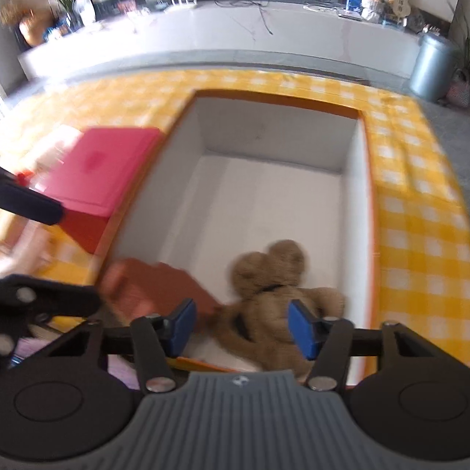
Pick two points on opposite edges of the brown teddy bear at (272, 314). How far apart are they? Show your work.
True size ≈ 11.7 cm
Edge pixels: (245, 360), (306, 258)
Size in the image = √((306 − 245)² + (360 − 258)²) = 119 px
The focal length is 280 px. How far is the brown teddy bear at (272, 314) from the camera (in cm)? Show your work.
Distance = focal length × true size / size in the image = 280 × 11.7 / 119 = 27.5 cm
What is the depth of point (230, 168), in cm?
38.1
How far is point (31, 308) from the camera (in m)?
0.086
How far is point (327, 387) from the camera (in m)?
0.055
